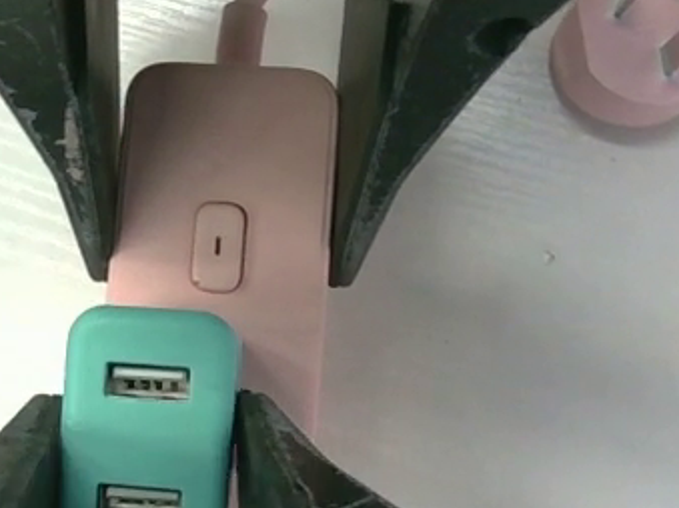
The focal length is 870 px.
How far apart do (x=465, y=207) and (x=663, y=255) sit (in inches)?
1.82

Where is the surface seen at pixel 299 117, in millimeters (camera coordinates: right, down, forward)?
(-9, -27, 177)

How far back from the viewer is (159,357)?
124 mm

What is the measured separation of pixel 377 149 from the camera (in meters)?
0.148

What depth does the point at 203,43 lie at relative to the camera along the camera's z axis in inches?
8.90

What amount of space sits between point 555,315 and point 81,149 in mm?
127

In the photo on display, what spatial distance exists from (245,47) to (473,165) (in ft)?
0.213

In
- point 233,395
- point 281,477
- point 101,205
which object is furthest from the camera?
point 101,205

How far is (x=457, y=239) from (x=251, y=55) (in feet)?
0.225

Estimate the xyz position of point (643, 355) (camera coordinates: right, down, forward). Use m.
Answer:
(0.070, 0.024, 0.221)

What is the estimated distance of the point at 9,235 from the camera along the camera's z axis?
0.223 m

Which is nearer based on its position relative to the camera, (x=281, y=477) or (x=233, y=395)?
(x=281, y=477)

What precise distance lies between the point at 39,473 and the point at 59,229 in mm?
129

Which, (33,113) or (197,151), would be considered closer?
(33,113)

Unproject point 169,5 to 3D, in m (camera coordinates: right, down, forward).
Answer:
(-0.045, -0.065, 0.227)

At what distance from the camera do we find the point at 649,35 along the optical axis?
0.214m

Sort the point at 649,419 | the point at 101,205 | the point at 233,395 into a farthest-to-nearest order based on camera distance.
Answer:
the point at 649,419 → the point at 101,205 → the point at 233,395

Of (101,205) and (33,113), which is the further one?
(101,205)

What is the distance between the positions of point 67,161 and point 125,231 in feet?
0.097

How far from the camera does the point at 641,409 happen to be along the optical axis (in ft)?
0.722

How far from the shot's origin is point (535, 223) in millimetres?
223

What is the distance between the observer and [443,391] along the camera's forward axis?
22.0cm

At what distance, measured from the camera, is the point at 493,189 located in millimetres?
224
